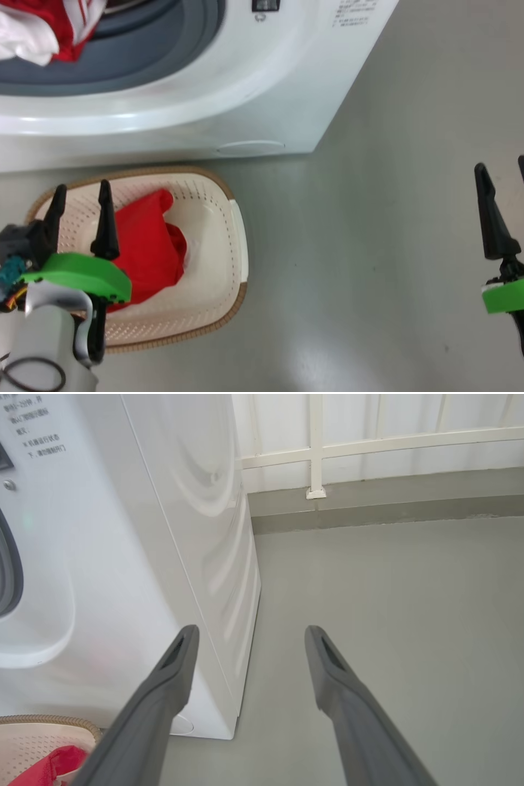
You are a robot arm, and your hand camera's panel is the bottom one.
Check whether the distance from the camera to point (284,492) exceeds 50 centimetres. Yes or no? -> yes
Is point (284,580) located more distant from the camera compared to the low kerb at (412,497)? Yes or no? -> no
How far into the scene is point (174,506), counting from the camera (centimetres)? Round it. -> about 25 centimetres
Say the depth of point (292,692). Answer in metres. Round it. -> about 0.51 metres
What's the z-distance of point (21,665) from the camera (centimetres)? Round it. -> about 34 centimetres
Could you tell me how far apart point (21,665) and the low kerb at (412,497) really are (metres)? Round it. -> about 1.10 metres
